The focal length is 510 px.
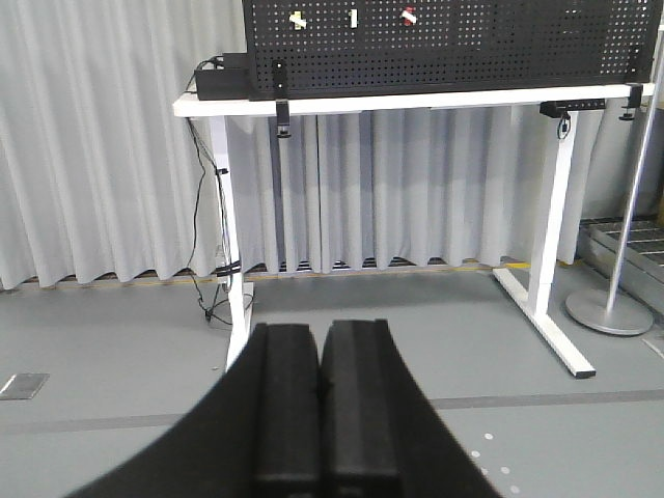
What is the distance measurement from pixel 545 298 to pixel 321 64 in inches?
45.43

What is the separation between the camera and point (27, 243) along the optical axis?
6.762 feet

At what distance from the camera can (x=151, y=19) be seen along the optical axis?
5.772 feet

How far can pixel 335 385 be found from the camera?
0.295 feet

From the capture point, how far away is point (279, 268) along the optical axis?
84.57 inches

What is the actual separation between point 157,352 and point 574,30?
1.50 m

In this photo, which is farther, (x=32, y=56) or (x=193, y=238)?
(x=193, y=238)

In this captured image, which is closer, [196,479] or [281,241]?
[196,479]

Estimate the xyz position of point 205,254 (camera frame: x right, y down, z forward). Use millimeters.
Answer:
(-480, 112, 2134)

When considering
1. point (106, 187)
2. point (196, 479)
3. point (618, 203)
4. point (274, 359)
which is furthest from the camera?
point (618, 203)

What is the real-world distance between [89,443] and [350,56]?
45.90 inches

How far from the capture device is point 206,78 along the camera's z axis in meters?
1.22

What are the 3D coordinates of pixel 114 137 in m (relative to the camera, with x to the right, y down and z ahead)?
(-0.772, -0.338, 1.924)

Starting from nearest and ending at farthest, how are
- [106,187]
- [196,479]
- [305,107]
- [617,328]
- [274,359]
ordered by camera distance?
[196,479], [274,359], [305,107], [617,328], [106,187]

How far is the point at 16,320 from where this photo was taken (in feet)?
6.20

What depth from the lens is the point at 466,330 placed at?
1784 mm

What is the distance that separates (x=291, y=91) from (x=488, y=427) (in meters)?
1.00

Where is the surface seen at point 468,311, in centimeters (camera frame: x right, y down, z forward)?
(54.1, 30.9, 189.4)

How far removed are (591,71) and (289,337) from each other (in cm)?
139.3

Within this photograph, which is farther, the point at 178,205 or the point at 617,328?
the point at 178,205

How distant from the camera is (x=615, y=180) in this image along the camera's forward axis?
2.28 m

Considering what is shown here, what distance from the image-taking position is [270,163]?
1960mm

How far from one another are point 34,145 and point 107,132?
0.28m
